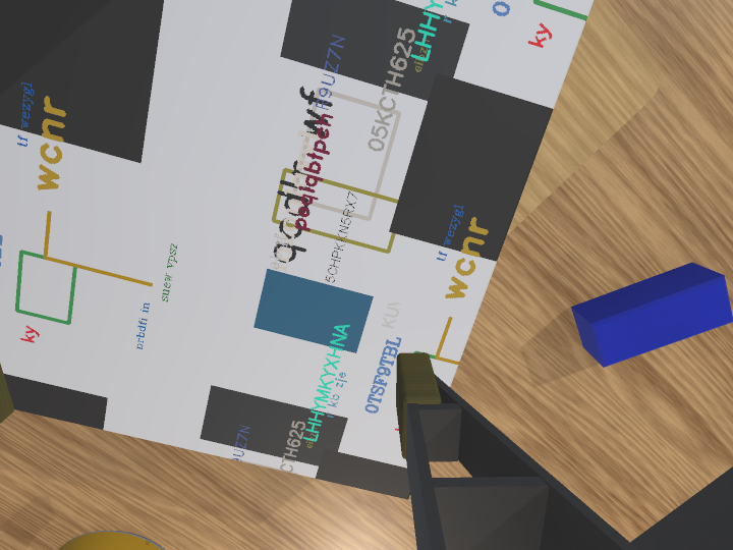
Checking: how far is the block at (653, 313) from my camera right now? Use a full sentence.
=> From where the picture was taken, the block at (653, 313) is about 0.224 meters away.
Give the 3D distance separating the box at (260, 211) and point (684, 507). Use a full sentence.
=> The distance from the box at (260, 211) to point (684, 507) is 1.259 meters.
Need depth of the box at (260, 211) from the camera. Use a full sentence.
=> The range from the camera to the box at (260, 211) is 0.166 meters.
Which object has the greater depth, point (510, 383) or point (281, 111)? Use a full sentence.
=> Between point (281, 111) and point (510, 383), the one that lies farther from the camera is point (510, 383).
Work out how far point (414, 232) is from the block at (653, 313). Use a full sentence.
=> The distance from point (414, 232) to the block at (653, 313) is 0.134 meters.
Where along the depth axis is point (414, 232), counting from the camera? Use a full sentence.
=> The distance between the camera and point (414, 232) comes out to 0.168 meters.
Depth reading at point (684, 507)? Use a full sentence.
=> The depth at point (684, 507) is 1.046 meters.
Find the difference in distance from the camera, point (471, 366) versus point (78, 212). Use a full sentence.
=> The extra depth of point (471, 366) over point (78, 212) is 0.095 meters.
